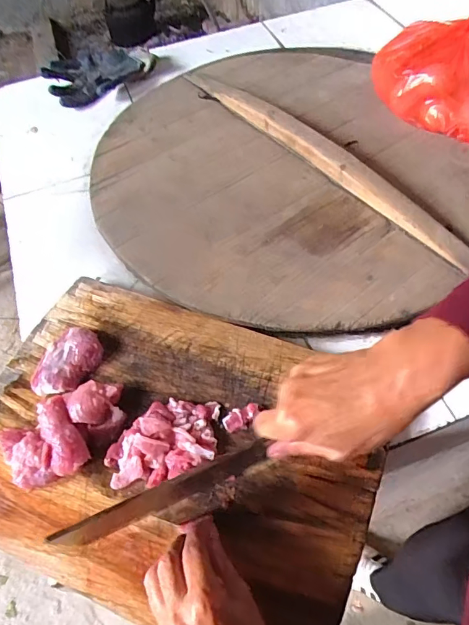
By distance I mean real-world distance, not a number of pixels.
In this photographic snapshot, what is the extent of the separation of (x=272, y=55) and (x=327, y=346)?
585 millimetres

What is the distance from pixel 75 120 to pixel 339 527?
71.5cm

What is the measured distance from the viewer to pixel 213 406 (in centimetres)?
43.2

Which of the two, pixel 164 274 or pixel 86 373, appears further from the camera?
pixel 164 274

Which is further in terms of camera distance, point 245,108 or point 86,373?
point 245,108

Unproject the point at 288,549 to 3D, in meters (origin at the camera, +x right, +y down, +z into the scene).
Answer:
(0.044, 0.193, 0.366)

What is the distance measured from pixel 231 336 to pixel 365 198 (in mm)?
252

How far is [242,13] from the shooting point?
1916 mm

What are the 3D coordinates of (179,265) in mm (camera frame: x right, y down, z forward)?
(-65, -55, 524)

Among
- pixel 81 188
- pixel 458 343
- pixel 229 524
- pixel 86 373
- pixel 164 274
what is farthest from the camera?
pixel 81 188

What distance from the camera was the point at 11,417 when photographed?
0.45 m

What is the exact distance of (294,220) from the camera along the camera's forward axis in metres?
0.56

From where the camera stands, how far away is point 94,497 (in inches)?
15.66

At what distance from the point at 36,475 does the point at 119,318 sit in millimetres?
180

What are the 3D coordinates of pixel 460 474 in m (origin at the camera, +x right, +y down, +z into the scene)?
(0.552, 0.395, 1.094)

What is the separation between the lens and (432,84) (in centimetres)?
59.6

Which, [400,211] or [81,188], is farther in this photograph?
[81,188]

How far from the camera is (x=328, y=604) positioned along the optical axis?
1.128ft

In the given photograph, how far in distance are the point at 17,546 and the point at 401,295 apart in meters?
0.44

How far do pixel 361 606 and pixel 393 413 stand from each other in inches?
37.04

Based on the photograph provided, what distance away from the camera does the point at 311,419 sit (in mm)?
280

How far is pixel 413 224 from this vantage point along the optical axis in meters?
0.52

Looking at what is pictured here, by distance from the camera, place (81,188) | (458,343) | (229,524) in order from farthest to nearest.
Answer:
1. (81,188)
2. (229,524)
3. (458,343)
